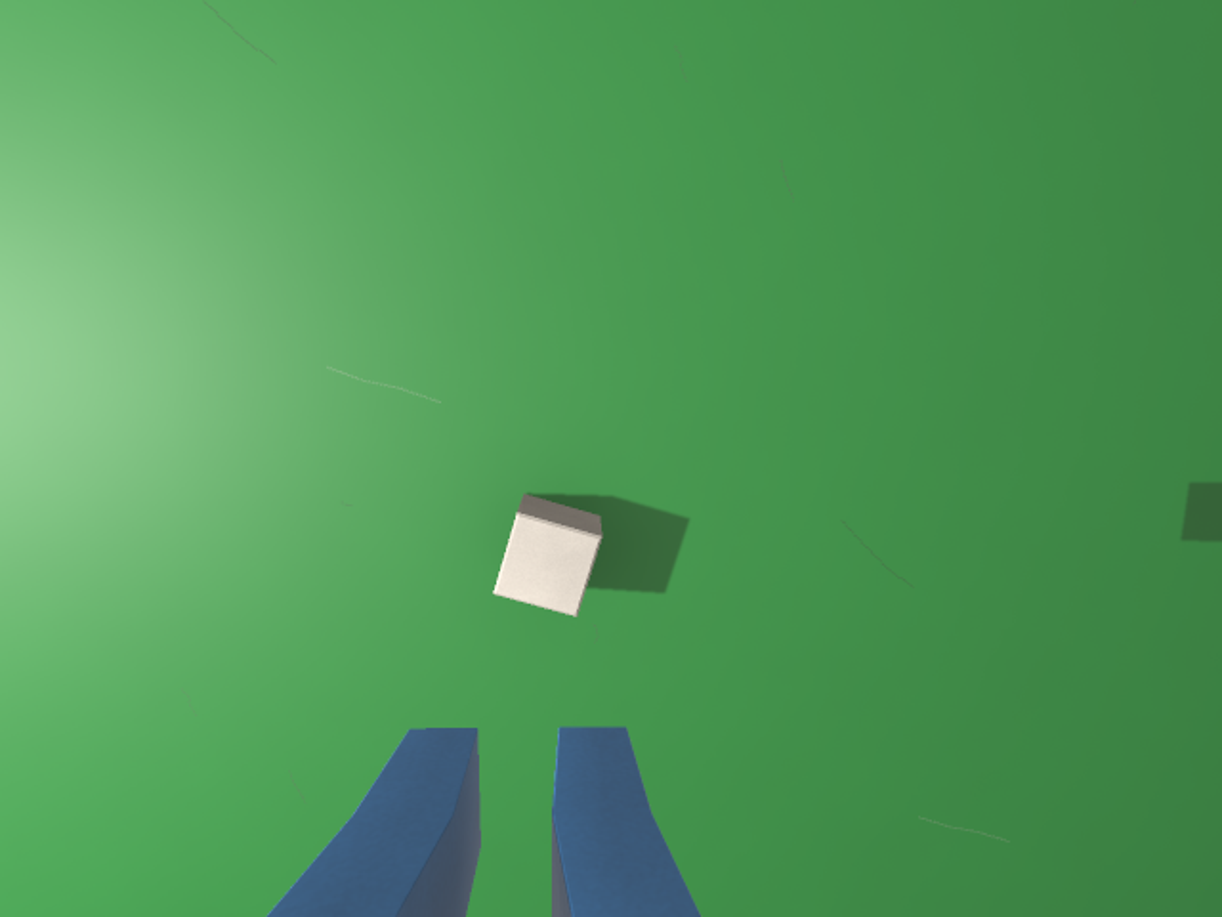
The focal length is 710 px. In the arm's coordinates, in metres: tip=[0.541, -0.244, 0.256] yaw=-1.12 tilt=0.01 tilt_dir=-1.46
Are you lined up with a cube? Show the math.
Cube: pixel (548, 554)
Going straight down, the gripper lands at: (558, 492)
Gap right in the image ≈ -0.002 m
Gap up in the image ≈ -0.017 m
Image right, in the arm's axes = (cos(yaw), sin(yaw)) = (cos(-1.12), sin(-1.12)) = (0.436, -0.900)
Image up, in the arm's axes = (-sin(yaw), cos(yaw)) = (0.900, 0.436)
Move = gap right × image right + gap up × image up = -0.002 × (0.436, -0.900) + (-0.017) × (0.900, 0.436) = (-0.016, -0.006) m
Target = tip + move = (0.541, -0.244) + (-0.016, -0.006) = (0.525, -0.250) m
Length of the move = √((-0.016)² + (-0.006)²) = 0.017 m
Lined up (within 0.02 m)? 0.017 < 0.02, so yes
